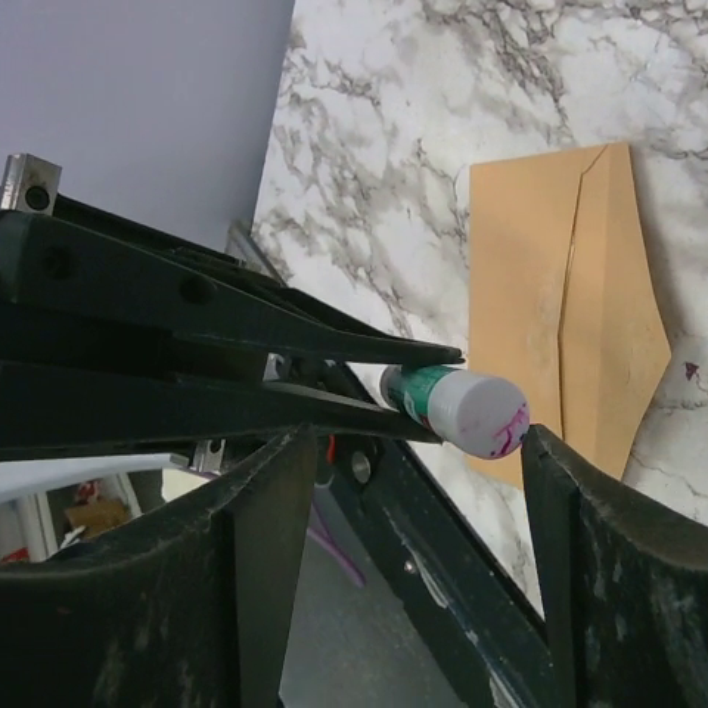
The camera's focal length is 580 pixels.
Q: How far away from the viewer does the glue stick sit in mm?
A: 136
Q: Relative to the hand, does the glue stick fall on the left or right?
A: right
